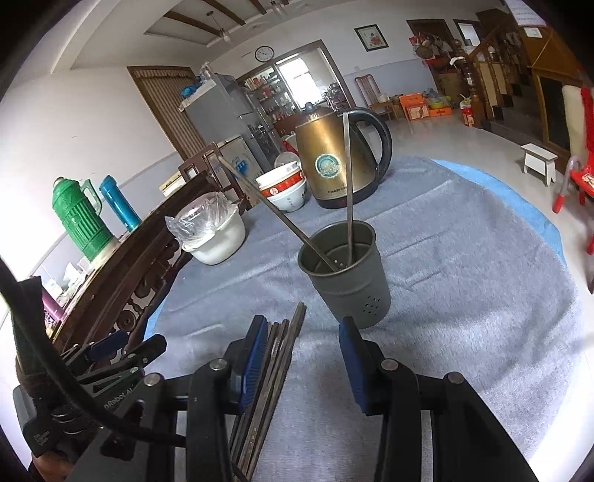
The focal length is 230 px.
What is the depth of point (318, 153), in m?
0.42
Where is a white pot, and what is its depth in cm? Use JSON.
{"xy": [219, 237], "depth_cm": 50.9}
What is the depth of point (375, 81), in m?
3.10
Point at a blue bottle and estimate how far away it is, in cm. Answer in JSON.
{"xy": [119, 204], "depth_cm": 58.8}
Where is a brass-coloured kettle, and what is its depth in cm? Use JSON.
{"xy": [334, 159], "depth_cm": 41.5}
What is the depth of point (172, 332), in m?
0.42
